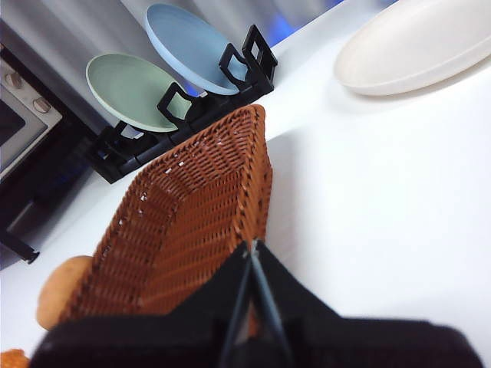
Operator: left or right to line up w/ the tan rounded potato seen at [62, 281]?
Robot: left
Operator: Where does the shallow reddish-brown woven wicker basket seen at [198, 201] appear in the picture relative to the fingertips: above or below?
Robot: above
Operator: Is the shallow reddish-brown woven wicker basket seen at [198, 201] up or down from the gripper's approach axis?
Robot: down
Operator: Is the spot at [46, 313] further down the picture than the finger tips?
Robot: yes
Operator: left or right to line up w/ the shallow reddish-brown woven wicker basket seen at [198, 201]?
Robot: left
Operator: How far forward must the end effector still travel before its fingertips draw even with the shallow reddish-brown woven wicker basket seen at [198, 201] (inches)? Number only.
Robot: 10.6
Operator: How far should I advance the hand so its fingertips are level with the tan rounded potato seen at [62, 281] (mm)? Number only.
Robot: 169
